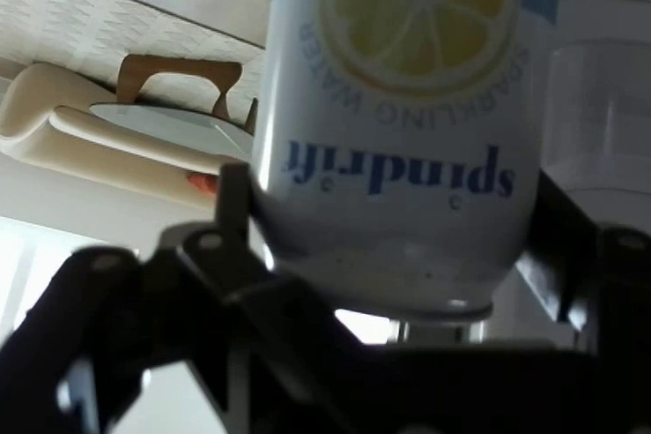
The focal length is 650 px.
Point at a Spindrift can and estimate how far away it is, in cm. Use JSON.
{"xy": [413, 9], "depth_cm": 12.2}
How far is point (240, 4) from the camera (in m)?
3.183
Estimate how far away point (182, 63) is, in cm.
420.9
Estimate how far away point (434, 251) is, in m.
0.125
